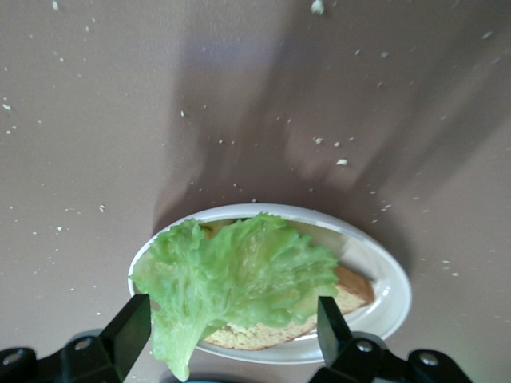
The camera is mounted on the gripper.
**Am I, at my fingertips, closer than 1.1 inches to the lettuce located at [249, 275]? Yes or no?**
yes

